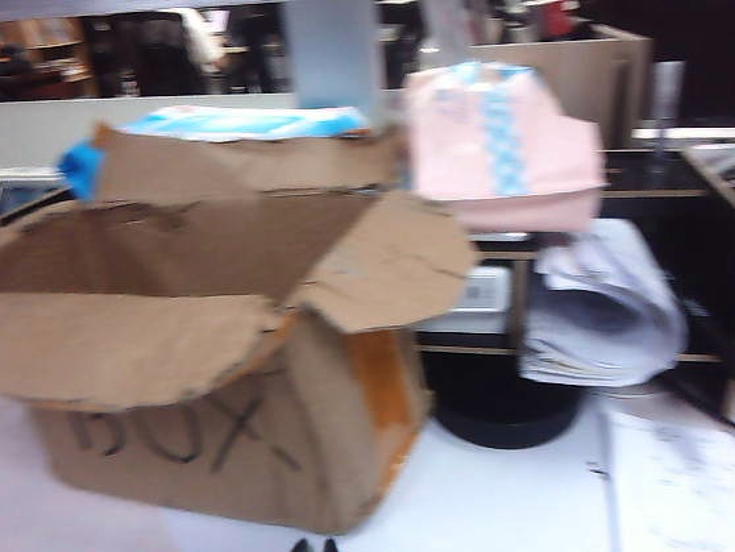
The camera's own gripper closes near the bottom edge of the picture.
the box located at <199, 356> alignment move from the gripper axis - left by 5.5 centimeters / down by 4.1 centimeters
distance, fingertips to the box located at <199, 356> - 12.8 centimeters
